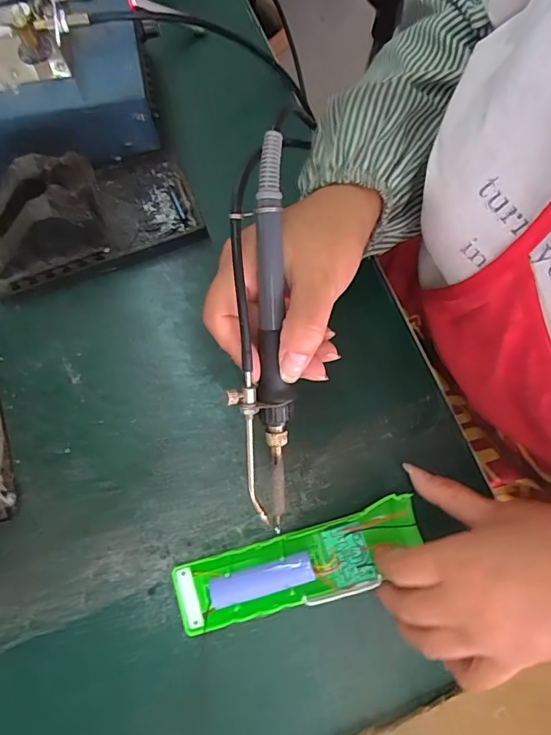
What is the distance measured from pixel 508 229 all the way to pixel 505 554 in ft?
0.539

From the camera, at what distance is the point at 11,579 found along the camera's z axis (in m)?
0.313

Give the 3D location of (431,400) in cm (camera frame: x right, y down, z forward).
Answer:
(11.2, 2.4, 34.6)

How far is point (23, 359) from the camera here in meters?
0.342

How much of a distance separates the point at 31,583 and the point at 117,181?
29.7cm

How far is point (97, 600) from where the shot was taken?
1.023ft

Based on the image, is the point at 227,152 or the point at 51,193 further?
the point at 227,152

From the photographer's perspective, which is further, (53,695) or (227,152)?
(227,152)

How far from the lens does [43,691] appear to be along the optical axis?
0.979 ft

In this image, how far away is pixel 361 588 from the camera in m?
0.291

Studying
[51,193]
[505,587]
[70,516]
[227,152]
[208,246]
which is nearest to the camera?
[505,587]

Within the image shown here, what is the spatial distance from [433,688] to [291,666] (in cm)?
9.1

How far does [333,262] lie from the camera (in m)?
0.243

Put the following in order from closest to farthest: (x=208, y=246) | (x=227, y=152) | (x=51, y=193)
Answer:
1. (x=51, y=193)
2. (x=208, y=246)
3. (x=227, y=152)

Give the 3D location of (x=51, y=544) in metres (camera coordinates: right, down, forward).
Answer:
(-0.152, 0.120, 0.317)

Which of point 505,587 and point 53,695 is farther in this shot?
point 53,695

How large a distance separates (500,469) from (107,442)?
0.985 feet

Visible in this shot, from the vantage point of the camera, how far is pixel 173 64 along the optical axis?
1.337 feet

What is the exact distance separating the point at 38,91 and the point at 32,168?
5.8 cm

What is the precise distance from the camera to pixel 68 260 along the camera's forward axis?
34.0 cm

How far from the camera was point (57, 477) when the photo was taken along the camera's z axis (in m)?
0.325

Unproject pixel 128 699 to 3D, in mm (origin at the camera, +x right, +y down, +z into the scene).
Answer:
(-94, 212, 301)

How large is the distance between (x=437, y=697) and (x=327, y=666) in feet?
0.232
